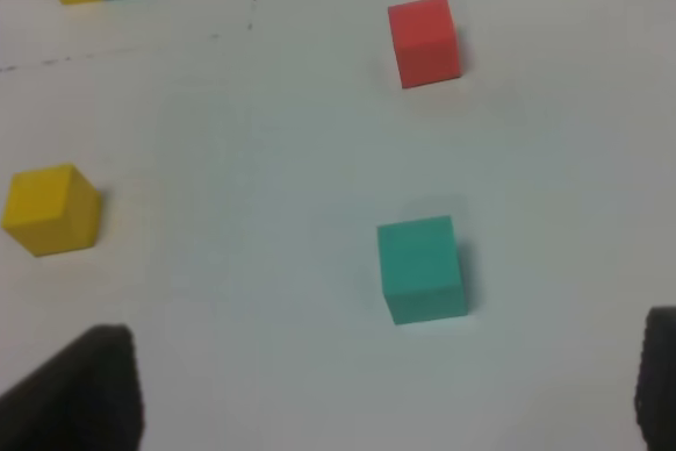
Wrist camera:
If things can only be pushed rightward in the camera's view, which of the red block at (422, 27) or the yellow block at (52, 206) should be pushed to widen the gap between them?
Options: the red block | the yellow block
the red block

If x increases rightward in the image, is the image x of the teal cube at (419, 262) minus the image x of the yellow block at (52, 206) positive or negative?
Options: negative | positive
positive

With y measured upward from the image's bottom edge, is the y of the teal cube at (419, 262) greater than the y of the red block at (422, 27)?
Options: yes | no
no

